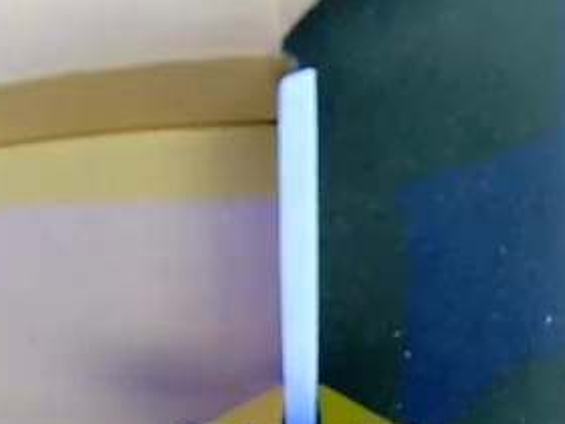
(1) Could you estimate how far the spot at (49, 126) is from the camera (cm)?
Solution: About 10.1 centimetres
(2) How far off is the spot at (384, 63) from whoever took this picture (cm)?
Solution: About 10.7 centimetres
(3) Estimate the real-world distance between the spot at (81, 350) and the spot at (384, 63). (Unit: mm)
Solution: About 115 millimetres
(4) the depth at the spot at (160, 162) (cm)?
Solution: About 10.5 centimetres
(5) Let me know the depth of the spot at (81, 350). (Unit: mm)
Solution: About 105 millimetres
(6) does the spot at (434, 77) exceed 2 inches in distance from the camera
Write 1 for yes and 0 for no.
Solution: 1
